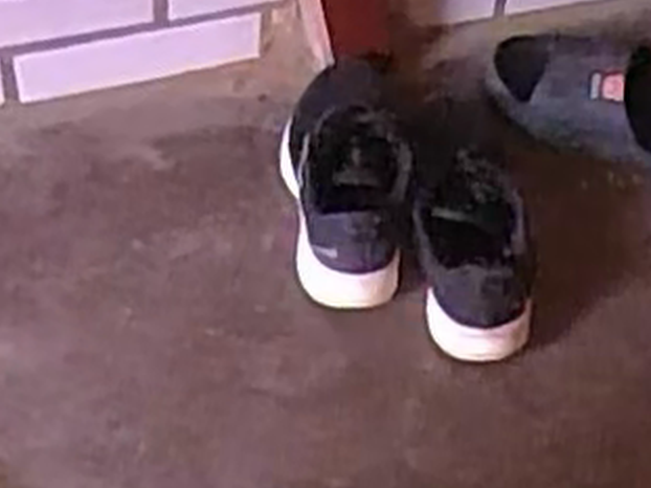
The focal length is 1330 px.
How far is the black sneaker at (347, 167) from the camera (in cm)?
114.0
